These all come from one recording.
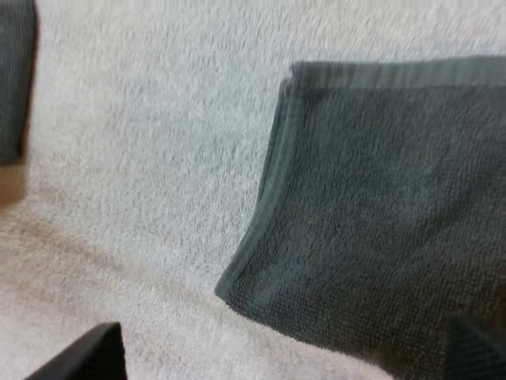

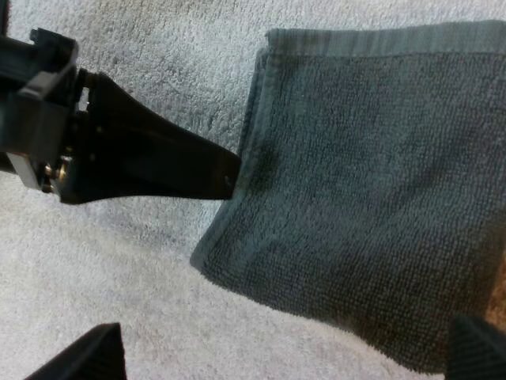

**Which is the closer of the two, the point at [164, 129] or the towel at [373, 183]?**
the point at [164, 129]

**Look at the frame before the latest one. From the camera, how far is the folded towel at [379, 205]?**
roughly 24.2 centimeters

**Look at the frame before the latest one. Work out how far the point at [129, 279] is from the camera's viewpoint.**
roughly 32.6 centimeters

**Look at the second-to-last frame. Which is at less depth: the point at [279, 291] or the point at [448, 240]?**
the point at [448, 240]

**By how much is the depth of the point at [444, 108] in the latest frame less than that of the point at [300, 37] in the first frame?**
5.3 centimeters

